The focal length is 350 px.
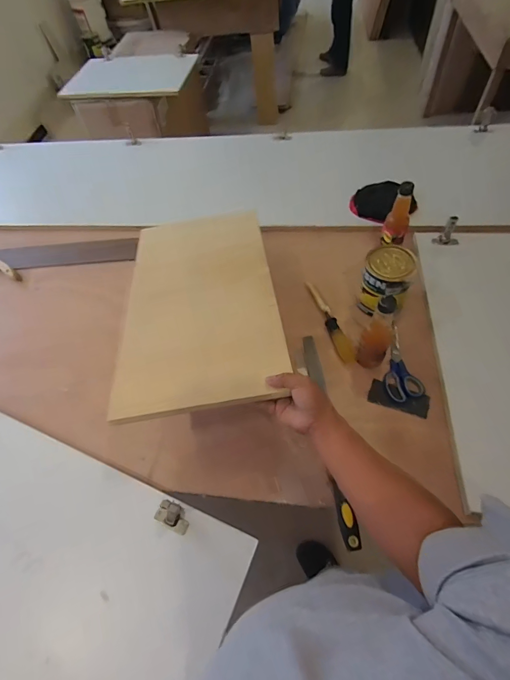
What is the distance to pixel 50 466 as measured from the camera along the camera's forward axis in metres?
0.676

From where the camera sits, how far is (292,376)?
1.793 ft

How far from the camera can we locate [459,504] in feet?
1.831

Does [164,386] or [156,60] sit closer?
[164,386]

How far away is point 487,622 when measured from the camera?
196 mm

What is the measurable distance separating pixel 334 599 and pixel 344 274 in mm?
704

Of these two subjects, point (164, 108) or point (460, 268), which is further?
point (164, 108)

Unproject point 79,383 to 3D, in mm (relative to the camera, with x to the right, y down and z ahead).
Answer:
(-394, 98, 785)

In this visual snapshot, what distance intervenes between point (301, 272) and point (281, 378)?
491 millimetres

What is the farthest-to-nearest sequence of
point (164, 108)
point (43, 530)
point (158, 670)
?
point (164, 108), point (43, 530), point (158, 670)

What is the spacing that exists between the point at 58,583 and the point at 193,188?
1.256 metres

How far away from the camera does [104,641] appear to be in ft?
1.780

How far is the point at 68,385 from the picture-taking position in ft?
2.592

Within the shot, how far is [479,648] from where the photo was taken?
19.3 centimetres

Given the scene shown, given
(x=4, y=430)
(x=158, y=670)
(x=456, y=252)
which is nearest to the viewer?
(x=158, y=670)

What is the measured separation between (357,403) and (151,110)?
2.010m

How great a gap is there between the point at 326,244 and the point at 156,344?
0.587 metres

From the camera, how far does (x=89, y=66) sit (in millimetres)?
2190

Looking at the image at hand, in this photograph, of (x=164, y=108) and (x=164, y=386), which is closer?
(x=164, y=386)

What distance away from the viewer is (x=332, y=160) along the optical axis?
1164 millimetres

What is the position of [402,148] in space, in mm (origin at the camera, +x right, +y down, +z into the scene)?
(428, -554, 1016)

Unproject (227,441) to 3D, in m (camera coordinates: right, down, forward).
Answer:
(-0.053, 0.198, 0.685)

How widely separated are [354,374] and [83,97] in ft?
7.112
